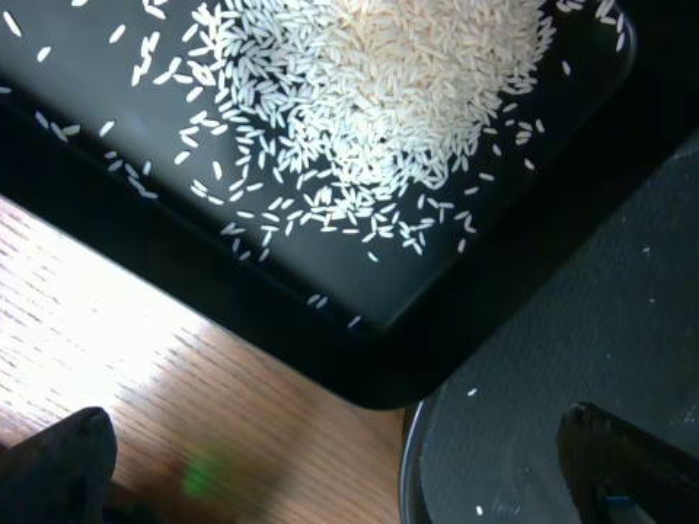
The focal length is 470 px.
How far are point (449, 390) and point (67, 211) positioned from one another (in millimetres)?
186

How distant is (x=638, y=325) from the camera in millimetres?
244

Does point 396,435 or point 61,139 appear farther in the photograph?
point 396,435

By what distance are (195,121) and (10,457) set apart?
127 millimetres

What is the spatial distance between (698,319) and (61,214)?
0.295 meters

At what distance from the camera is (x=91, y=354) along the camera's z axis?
0.659ft

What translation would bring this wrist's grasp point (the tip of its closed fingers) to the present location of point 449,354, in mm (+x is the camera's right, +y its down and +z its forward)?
(44, 4, 100)

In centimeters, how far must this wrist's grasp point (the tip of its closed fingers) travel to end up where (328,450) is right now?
16.6

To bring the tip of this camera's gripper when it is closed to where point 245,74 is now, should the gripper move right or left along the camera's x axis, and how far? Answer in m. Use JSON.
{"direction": "left", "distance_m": 0.033}

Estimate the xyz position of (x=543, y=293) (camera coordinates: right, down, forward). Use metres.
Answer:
(0.092, 0.015, 0.225)

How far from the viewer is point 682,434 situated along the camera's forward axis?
0.934ft

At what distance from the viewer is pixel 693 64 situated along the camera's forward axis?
168 mm

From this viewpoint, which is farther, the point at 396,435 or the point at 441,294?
the point at 396,435

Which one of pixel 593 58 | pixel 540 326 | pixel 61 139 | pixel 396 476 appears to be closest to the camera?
pixel 61 139

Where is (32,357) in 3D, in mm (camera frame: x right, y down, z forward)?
(-134, 41, 196)

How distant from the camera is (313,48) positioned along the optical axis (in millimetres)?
165

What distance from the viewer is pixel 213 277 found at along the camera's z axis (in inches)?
6.99

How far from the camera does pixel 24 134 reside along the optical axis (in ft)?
0.507

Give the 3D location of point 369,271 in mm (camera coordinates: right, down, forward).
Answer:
(8, 4, 205)

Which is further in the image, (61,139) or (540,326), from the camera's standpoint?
(540,326)

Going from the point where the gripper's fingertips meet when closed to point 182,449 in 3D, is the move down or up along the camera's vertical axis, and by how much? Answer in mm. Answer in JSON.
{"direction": "down", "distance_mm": 58}

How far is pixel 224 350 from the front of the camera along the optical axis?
0.696 feet

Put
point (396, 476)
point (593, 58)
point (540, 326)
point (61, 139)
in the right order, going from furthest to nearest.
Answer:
point (396, 476) > point (540, 326) > point (593, 58) > point (61, 139)

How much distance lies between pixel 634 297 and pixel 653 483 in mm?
193

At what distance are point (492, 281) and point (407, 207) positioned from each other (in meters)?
0.047

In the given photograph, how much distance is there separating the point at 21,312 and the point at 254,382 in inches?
3.99

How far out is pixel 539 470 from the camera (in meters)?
0.276
